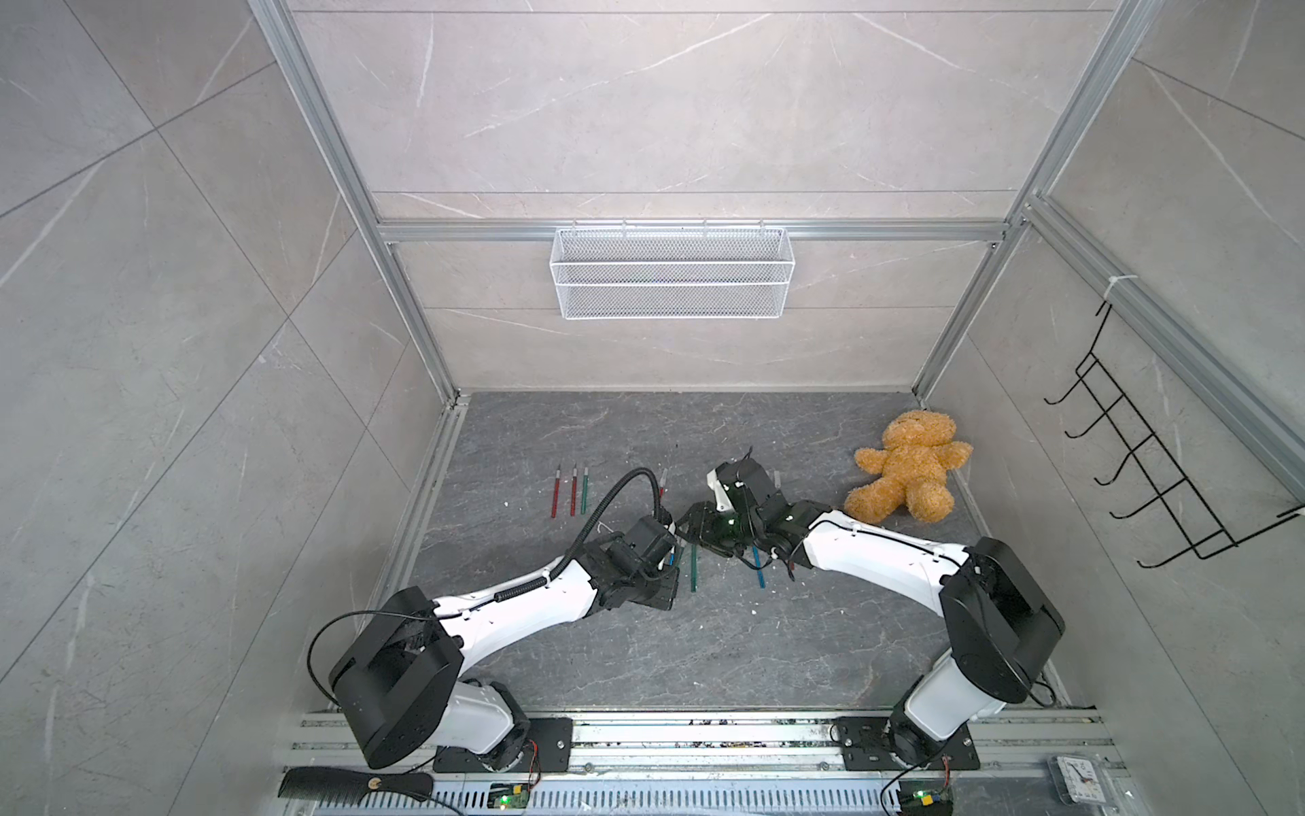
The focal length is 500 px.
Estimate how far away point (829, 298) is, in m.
1.068
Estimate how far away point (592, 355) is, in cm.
119.9
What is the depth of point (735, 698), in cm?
79.9
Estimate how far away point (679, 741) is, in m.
0.767
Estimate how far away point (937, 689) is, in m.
0.579
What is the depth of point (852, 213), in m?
0.933
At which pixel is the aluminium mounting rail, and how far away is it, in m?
(618, 763), 0.743 m
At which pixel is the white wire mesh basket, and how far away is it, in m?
(595, 281), 0.896 m
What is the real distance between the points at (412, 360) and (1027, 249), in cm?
127.9
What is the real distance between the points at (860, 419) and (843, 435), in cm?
7.6
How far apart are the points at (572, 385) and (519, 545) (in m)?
0.450
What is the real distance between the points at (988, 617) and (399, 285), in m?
1.102
